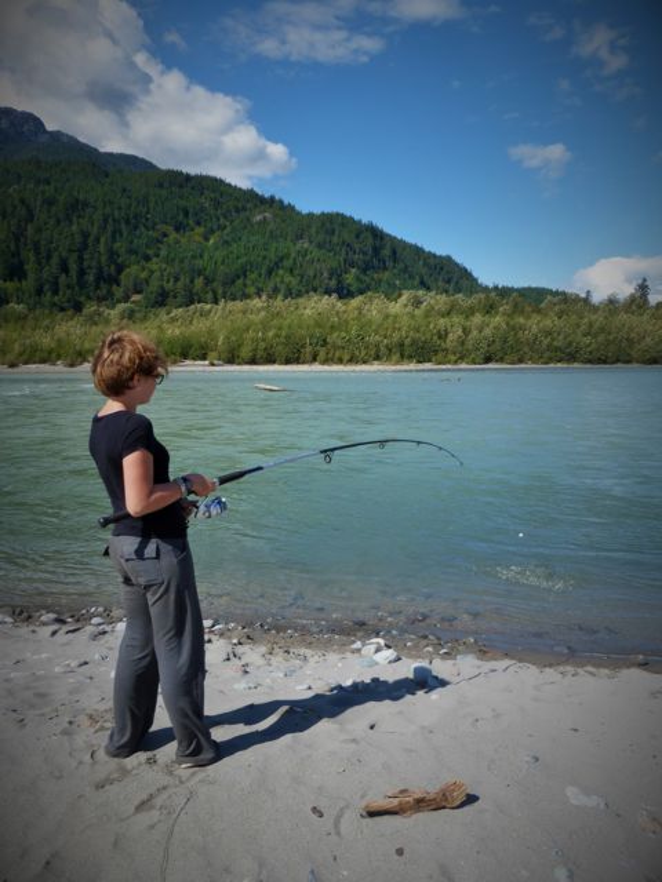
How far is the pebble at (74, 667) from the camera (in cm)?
552.0
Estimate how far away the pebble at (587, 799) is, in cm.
352.7
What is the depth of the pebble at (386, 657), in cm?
583.6
